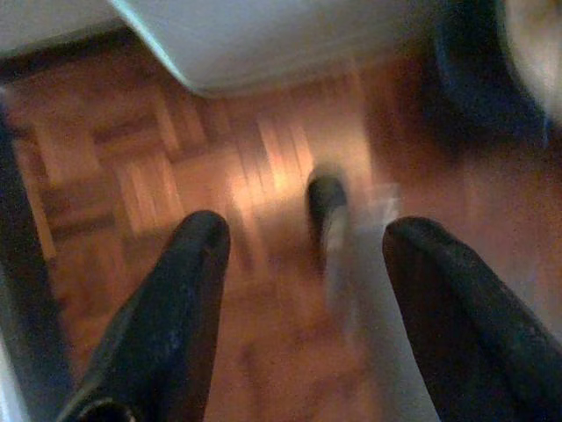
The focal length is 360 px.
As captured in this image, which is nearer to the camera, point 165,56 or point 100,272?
point 165,56

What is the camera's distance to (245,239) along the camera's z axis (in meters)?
0.649

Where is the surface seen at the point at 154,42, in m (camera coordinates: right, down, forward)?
(-0.173, -0.225, 0.479)

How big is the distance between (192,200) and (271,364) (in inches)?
13.06

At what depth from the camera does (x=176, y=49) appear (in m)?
0.510

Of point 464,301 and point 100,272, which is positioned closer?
point 464,301

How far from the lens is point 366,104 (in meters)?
0.631

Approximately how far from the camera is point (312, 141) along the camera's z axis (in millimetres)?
641

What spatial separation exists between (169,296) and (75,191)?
0.710 meters

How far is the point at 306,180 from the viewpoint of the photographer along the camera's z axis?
638 mm

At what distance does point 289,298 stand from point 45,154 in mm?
530

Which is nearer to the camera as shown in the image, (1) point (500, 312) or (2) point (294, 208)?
(1) point (500, 312)

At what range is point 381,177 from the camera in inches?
24.75

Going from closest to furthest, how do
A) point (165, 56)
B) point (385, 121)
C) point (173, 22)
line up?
point (173, 22) < point (165, 56) < point (385, 121)

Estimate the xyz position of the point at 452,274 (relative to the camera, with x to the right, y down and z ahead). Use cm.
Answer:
(3.3, 1.3, 7.0)

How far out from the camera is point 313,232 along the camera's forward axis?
642 mm

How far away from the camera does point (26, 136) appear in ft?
2.202

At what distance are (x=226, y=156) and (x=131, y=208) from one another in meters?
0.202

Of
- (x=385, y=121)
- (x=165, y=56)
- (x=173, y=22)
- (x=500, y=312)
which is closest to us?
(x=500, y=312)

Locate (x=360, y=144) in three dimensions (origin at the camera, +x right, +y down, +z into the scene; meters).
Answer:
(0.138, -0.115, 0.635)

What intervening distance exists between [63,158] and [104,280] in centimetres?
24.2

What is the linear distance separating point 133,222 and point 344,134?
41.9cm

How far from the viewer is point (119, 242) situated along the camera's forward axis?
2.180 feet
